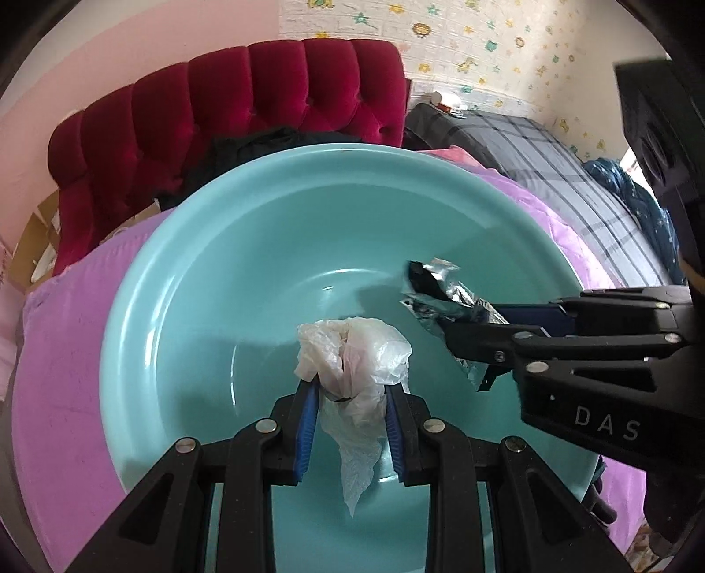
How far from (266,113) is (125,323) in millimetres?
802

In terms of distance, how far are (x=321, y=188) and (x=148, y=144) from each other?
747 millimetres

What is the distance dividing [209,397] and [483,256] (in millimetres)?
204

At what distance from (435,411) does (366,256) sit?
128 mm

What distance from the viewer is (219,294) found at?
0.517ft

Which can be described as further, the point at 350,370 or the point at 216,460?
the point at 350,370

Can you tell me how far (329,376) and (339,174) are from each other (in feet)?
0.458

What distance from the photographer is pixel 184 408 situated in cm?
11.6

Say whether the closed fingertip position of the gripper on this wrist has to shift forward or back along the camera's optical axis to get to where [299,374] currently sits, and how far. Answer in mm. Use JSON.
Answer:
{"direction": "back", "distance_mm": 27}

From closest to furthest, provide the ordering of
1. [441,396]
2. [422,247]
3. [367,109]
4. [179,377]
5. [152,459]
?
[152,459] < [179,377] < [441,396] < [422,247] < [367,109]

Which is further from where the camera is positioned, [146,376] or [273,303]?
[273,303]

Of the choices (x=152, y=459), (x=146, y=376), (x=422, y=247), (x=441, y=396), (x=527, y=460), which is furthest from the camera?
(x=422, y=247)

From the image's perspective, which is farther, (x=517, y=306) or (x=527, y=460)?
(x=517, y=306)

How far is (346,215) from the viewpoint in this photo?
192mm

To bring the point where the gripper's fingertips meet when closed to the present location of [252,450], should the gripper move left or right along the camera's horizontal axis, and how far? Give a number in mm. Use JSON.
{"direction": "left", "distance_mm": 26}

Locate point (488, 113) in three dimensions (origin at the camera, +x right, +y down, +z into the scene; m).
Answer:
(0.738, -1.004, 1.012)

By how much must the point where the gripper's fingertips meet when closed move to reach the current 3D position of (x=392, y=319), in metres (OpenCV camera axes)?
(0.034, -0.024, 0.074)

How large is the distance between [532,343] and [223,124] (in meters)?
0.850

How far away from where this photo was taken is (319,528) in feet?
0.360

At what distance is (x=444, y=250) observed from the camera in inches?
7.66

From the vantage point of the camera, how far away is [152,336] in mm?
110

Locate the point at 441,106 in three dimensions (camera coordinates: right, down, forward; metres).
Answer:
(0.400, -0.849, 0.878)

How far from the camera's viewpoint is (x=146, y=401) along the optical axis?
0.093 meters

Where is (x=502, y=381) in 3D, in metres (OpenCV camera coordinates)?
(0.110, 0.054, 0.164)

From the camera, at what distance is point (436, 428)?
0.073m

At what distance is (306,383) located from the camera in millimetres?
101

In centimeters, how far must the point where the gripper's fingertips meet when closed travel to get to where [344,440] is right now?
3.6
